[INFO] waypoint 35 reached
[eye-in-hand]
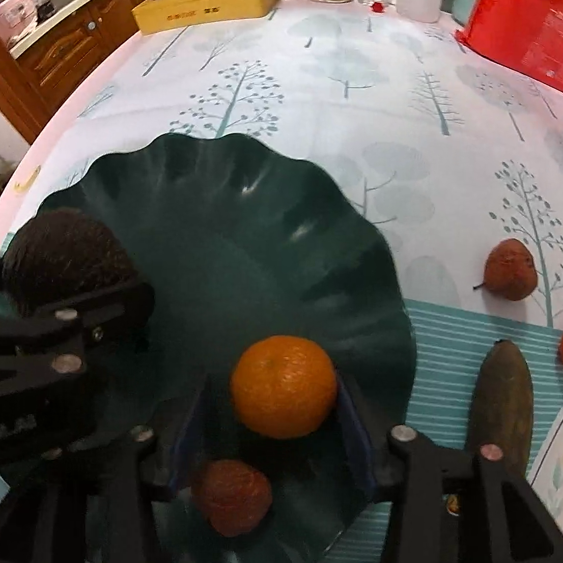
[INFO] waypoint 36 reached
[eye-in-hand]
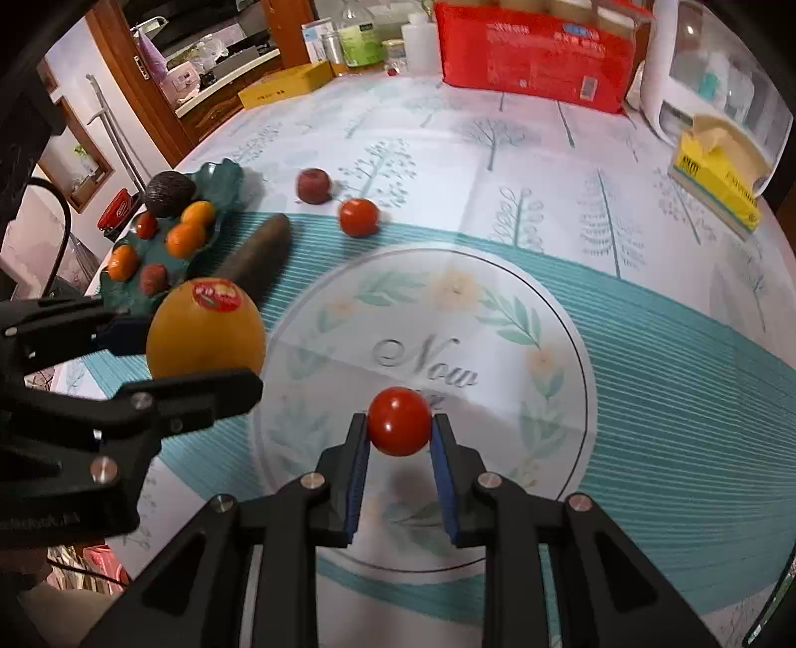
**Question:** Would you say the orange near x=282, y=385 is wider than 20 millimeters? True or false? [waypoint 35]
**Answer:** true

